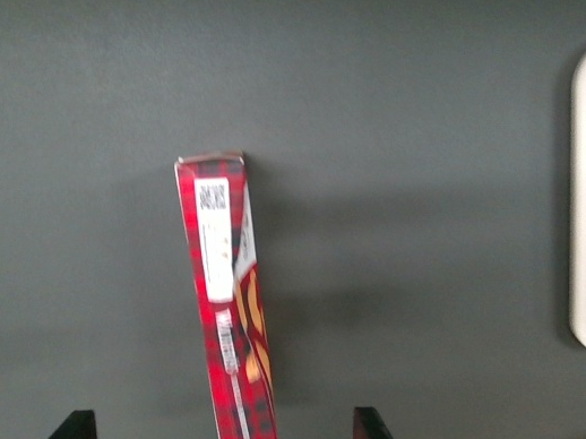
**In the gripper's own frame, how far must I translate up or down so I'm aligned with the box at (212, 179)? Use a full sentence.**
The TCP, moving up or down in the end effector's frame to center on the box at (212, 179), needs to go 8.9 centimetres up.

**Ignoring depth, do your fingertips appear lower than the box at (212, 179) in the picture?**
Yes.

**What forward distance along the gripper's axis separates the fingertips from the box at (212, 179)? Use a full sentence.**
The box at (212, 179) lies ahead of the gripper tips, along the gripper axis, by 10.9 centimetres.

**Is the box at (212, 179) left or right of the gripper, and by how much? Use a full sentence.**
The off-center distance of the box at (212, 179) from the gripper centerline is 1.2 centimetres to the left.

